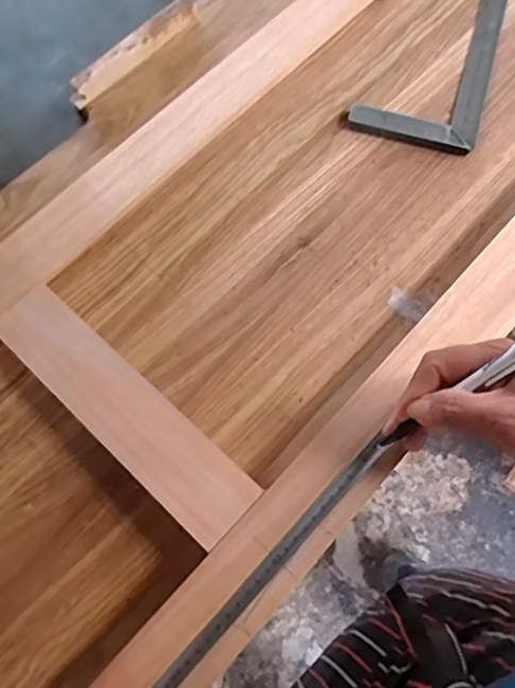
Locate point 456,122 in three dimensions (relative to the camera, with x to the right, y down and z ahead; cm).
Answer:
(20.1, -22.4, 59.4)

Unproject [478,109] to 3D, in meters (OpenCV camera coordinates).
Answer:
(0.227, -0.241, 0.605)

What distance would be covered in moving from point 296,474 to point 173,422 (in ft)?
0.347

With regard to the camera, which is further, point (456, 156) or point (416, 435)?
point (456, 156)

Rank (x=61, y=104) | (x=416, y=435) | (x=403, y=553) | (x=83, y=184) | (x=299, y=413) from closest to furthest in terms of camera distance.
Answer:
1. (x=416, y=435)
2. (x=299, y=413)
3. (x=83, y=184)
4. (x=61, y=104)
5. (x=403, y=553)

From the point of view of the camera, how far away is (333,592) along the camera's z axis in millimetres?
1260

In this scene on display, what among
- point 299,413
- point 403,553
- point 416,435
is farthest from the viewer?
point 403,553

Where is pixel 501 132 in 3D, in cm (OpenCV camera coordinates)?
(25.0, -21.6, 60.0)

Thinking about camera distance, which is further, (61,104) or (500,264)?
(61,104)

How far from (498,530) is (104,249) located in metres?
1.122

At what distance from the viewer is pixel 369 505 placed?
4.377 feet

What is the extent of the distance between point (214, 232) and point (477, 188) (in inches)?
10.34

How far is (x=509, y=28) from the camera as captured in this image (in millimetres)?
646

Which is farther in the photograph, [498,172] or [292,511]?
[498,172]

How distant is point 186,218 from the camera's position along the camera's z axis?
57.4 cm

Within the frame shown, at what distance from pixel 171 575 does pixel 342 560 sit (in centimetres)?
90.6

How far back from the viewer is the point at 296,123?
2.008ft

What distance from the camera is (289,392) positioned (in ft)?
1.669

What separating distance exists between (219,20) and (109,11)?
0.442ft

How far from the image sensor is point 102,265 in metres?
0.552

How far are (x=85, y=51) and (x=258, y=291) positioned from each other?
383mm

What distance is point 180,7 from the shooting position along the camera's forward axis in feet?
2.107

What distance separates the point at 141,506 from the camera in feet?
1.575
